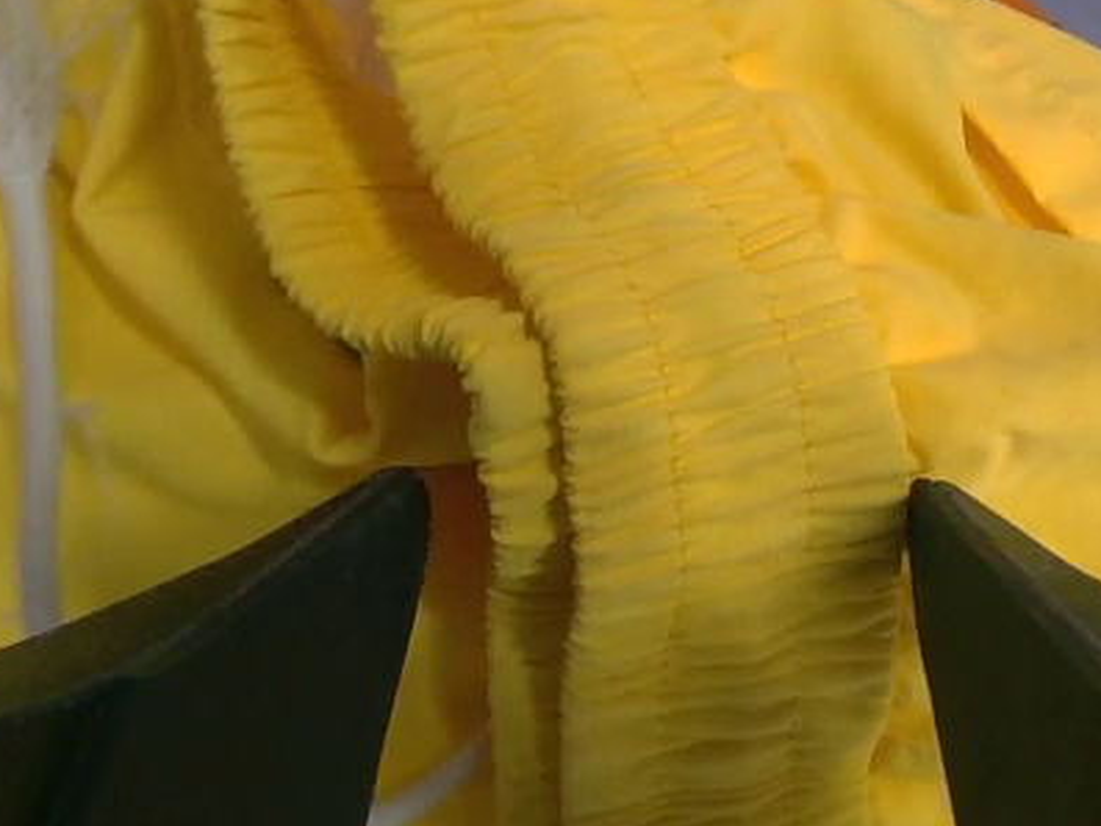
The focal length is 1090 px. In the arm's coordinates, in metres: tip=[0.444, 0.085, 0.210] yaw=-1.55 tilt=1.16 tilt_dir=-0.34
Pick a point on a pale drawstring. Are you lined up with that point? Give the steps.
Pale drawstring: at (6, 115)
Spot straight below the gripper: (665, 499)
Error right in the picture: about -0.077 m
Error up in the picture: about 0.056 m
Picture right, in the arm's axes = (cos(yaw), sin(yaw)) = (cos(-1.55), sin(-1.55)) = (0.021, -1.000)
Picture up, in the arm's axes = (-sin(yaw), cos(yaw)) = (1.000, 0.021)
Move = error right * picture right + error up * picture up = -0.077 * (0.021, -1.000) + 0.056 * (1.000, 0.021) = (0.054, 0.078) m
Target = tip + move = (0.444, 0.085) + (0.054, 0.078) = (0.498, 0.163) m
Length of the move = sqrt(0.054^2 + 0.078^2) = 0.095 m
Lined up (within 0.02 m)? 0.095 >= 0.02, so no
